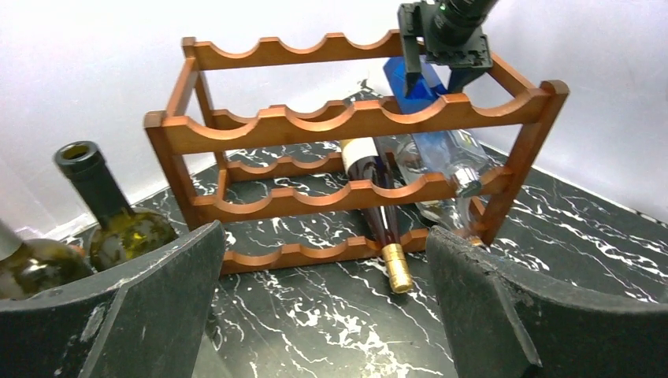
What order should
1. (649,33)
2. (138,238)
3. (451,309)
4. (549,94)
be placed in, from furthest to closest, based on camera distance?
1. (649,33)
2. (549,94)
3. (138,238)
4. (451,309)

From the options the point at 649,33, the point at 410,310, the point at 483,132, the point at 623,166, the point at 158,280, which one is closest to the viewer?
the point at 158,280

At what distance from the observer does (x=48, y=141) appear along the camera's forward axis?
50.3 cm

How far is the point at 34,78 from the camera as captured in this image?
1.508 ft

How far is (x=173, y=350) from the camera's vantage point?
10.3 centimetres

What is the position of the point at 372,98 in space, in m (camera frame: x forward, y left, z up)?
(0.892, -0.116, 0.247)

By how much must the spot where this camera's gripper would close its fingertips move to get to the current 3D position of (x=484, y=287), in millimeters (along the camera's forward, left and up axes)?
(-55, -46, -9)

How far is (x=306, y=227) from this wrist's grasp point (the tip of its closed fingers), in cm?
42.3

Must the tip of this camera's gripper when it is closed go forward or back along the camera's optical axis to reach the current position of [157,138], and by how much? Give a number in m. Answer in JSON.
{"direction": "forward", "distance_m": 0.174}

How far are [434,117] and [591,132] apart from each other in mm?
446

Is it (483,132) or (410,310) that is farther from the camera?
(483,132)

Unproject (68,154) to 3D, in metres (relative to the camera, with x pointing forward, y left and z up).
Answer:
(0.250, 0.193, 0.028)

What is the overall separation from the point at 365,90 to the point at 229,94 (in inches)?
15.57

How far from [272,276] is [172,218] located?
221 mm

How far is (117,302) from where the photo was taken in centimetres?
7.6

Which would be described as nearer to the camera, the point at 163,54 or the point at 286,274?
the point at 286,274

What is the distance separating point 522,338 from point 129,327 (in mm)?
91

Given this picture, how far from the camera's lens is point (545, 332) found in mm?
68

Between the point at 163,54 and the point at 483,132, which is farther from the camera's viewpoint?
the point at 483,132

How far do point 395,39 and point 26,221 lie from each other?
63.9 centimetres

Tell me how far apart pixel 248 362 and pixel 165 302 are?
0.364m

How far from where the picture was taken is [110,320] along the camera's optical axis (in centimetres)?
7.4

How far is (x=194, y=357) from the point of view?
0.392 feet

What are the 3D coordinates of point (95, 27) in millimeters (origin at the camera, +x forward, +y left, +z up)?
(479, 330, 235)

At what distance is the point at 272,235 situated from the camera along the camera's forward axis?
55.7cm

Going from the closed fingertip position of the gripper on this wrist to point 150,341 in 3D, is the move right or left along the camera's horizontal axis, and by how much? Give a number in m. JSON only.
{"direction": "left", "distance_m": 0.045}

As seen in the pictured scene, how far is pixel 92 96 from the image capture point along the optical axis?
51.7cm
